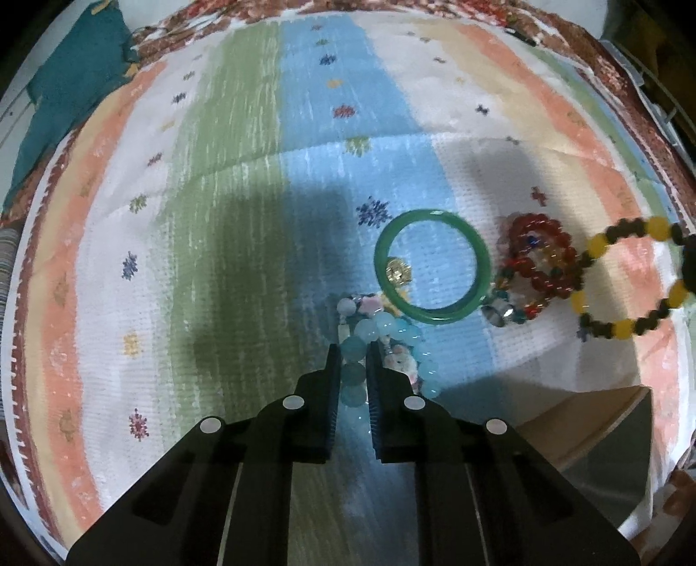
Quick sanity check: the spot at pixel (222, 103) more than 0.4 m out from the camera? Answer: No.
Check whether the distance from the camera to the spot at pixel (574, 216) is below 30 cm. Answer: Yes.
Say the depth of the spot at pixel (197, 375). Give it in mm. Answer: 135 mm.
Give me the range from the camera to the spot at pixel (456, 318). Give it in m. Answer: 0.152 m.
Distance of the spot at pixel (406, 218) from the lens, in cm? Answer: 16.8 cm.
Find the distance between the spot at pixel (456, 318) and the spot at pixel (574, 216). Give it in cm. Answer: 16.1 cm.
